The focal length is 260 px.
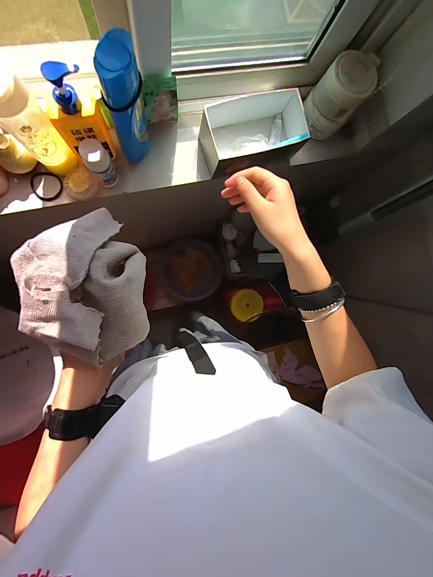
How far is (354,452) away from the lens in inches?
9.01

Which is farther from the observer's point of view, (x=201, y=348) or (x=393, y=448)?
(x=201, y=348)

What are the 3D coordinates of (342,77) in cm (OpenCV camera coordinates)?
(21.8, -36.5, 45.7)

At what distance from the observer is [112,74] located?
1.032 feet

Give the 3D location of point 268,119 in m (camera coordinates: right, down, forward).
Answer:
(0.108, -0.349, 0.546)

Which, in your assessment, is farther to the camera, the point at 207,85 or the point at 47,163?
the point at 207,85

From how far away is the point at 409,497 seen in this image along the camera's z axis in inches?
7.36

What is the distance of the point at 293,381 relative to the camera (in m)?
1.103

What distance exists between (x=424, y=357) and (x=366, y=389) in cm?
53.8

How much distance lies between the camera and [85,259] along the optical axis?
30.1 centimetres

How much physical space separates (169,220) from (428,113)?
2.667 feet

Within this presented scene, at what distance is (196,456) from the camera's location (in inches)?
10.13

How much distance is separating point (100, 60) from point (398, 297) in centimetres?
81.8

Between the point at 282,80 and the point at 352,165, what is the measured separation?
1.238 feet

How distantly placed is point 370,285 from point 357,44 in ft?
1.893

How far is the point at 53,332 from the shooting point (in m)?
0.300

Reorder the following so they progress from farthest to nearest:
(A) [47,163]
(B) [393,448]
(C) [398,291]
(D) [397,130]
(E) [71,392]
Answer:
(C) [398,291]
(D) [397,130]
(A) [47,163]
(E) [71,392]
(B) [393,448]

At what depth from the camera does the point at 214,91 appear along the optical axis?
52.8 cm

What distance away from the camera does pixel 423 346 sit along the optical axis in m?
0.677

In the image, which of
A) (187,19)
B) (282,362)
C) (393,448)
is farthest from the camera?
(282,362)

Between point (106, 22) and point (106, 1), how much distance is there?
19 mm

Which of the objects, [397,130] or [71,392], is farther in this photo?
[397,130]

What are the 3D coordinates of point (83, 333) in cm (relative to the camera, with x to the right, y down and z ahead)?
(-15.3, 5.2, 30.5)
